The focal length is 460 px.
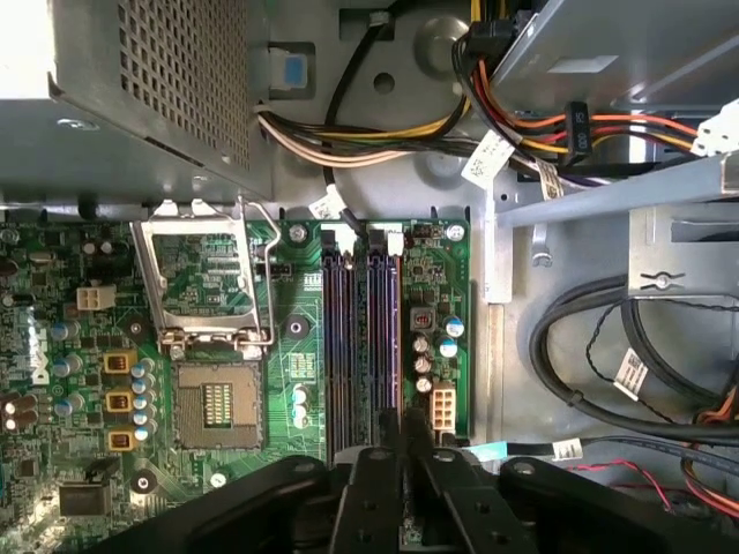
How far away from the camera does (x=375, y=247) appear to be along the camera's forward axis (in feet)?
0.63

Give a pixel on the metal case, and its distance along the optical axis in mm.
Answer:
(150,81), 95 mm

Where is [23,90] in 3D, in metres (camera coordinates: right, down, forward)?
(-0.050, -0.028, 0.065)

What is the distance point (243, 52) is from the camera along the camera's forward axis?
16.8 cm

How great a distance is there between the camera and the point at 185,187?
0.518ft

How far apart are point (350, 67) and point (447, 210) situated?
3.18 inches

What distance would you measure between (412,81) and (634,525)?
0.19 m

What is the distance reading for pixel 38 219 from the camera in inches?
8.38

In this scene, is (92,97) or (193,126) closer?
(92,97)

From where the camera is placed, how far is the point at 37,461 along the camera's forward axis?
0.22 m

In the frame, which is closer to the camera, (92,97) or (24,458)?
(92,97)

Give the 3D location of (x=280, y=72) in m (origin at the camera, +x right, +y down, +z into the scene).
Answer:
(-0.042, -0.098, 0.213)

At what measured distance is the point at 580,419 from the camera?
0.747 ft

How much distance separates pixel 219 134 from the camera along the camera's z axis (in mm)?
141

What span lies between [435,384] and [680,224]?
0.12 m

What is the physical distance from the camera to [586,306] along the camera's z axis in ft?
0.70

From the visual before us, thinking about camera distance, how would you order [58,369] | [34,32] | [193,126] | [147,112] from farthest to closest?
[58,369] > [193,126] > [147,112] > [34,32]

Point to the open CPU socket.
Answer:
(214, 403)

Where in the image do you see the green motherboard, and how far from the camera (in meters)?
(69,346), 0.212 meters

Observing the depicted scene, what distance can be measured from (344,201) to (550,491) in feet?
0.51
